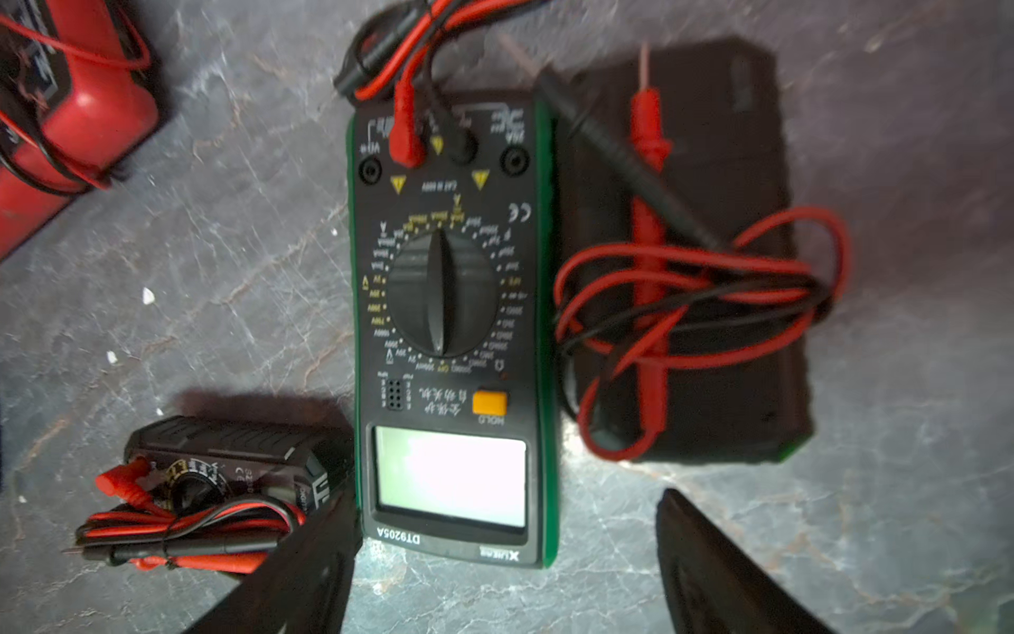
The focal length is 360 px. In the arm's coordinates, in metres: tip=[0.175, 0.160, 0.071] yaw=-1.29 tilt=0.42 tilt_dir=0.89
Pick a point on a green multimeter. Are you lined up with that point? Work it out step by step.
Green multimeter: at (449, 307)
Where the gripper would land: (528, 444)
Offset right in the picture ≈ -0.030 m
Offset up in the picture ≈ 0.047 m
Picture right, in the arm's axes = (cos(yaw), sin(yaw)) = (cos(-1.29), sin(-1.29)) = (0.277, -0.961)
Picture up, in the arm's axes = (-sin(yaw), cos(yaw)) = (0.961, 0.277)
Move = offset right × picture right + offset up × picture up = -0.030 × (0.277, -0.961) + 0.047 × (0.961, 0.277) = (0.037, 0.042) m
Goal = tip + move = (0.175, 0.160) + (0.037, 0.042) = (0.212, 0.202) m
Distance to move = √(0.037² + 0.042²) = 0.056 m
Lined up (within 0.02 m)? 0.056 ≥ 0.02, so no
